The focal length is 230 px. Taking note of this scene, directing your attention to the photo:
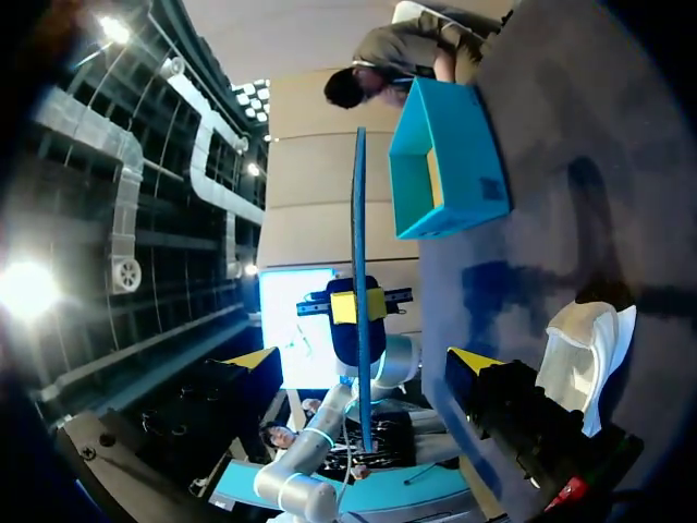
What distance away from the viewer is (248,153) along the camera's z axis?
4867 mm

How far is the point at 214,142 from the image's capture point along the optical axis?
149.36 inches

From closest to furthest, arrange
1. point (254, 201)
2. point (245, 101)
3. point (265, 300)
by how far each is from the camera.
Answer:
1. point (265, 300)
2. point (245, 101)
3. point (254, 201)

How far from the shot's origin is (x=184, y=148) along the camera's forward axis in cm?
305.6

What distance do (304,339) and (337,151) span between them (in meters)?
1.862

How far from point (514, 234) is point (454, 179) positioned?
0.487 feet

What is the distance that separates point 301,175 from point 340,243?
33.81 inches

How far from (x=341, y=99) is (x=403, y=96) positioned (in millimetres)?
331

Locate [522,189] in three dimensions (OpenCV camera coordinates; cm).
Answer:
(26.7, -13.3, 30.3)

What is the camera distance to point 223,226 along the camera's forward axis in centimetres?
474.9

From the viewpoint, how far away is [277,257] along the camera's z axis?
6.384 feet

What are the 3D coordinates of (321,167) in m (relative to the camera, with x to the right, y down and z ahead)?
(-0.435, -1.037, 2.176)

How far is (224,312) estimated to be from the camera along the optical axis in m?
5.028

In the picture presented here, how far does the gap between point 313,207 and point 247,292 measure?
4.531 meters

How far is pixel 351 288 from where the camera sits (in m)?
0.273

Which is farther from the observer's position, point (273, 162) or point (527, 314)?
point (273, 162)

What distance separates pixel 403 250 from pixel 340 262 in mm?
571

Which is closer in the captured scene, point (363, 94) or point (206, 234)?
point (363, 94)

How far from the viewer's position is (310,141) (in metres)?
2.158

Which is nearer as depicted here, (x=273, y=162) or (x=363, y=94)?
(x=363, y=94)

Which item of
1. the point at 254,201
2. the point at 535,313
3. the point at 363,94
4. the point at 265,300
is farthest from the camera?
the point at 254,201

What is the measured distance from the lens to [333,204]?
7.165ft

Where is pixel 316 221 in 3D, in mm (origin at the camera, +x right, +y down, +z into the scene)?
(-449, -436, 2099)
